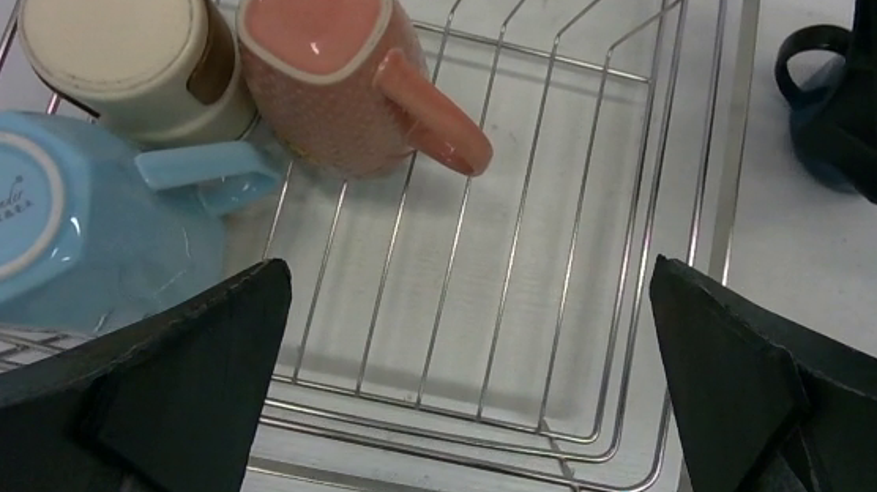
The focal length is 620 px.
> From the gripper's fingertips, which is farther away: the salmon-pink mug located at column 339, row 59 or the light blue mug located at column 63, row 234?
light blue mug
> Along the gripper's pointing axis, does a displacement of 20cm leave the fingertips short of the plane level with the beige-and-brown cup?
no
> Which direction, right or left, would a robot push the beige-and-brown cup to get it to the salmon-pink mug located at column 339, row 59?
right
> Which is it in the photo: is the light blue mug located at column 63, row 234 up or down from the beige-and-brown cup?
down
